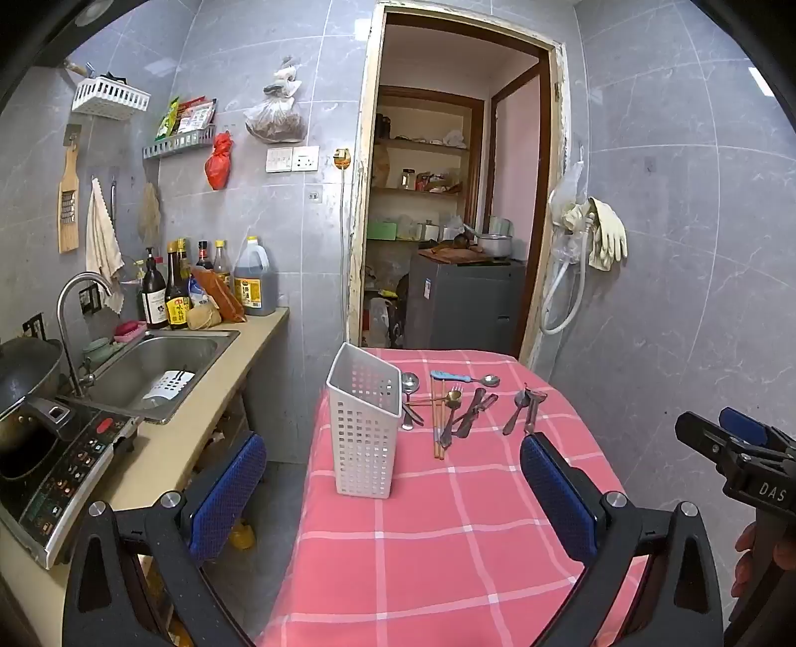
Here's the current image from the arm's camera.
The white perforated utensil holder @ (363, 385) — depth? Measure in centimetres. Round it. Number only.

42

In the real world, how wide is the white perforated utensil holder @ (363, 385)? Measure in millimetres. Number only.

73

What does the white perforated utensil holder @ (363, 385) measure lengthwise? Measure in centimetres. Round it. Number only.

19

